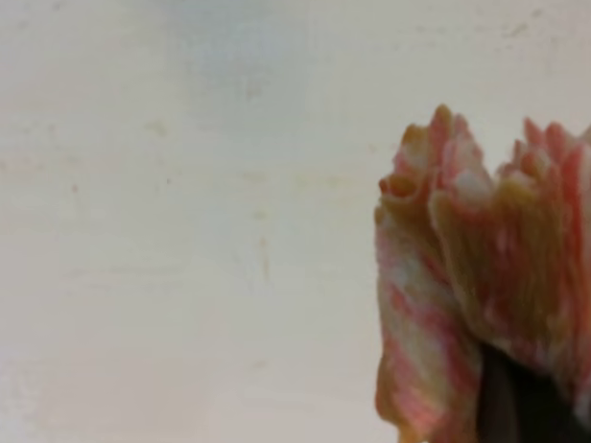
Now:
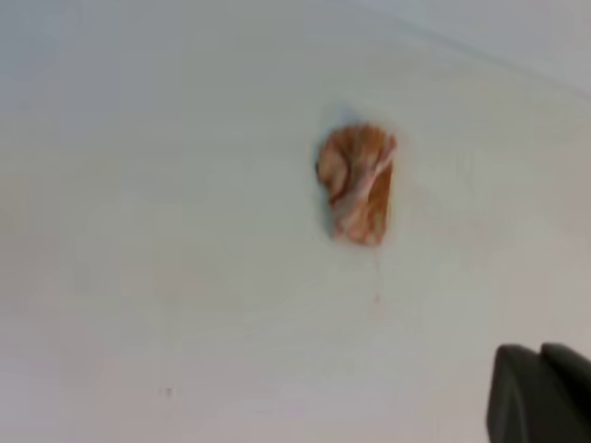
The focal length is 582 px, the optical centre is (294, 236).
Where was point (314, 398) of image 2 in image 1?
out of view
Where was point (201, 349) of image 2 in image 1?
out of view
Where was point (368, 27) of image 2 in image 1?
out of view
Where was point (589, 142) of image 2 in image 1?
out of view
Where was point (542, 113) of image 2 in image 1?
out of view
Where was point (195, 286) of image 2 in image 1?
[141, 433]
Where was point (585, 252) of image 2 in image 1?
out of view
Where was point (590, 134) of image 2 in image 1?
out of view
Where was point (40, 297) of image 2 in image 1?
out of view
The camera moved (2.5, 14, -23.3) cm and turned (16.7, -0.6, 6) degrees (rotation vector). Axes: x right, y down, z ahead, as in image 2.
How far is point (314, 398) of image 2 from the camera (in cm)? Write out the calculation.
In image 1: out of view, so can't triangulate
Depth by eye ≈ 46.0 cm
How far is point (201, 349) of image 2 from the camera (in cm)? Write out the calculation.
In image 1: out of view, so can't triangulate
Depth by eye ≈ 46.7 cm
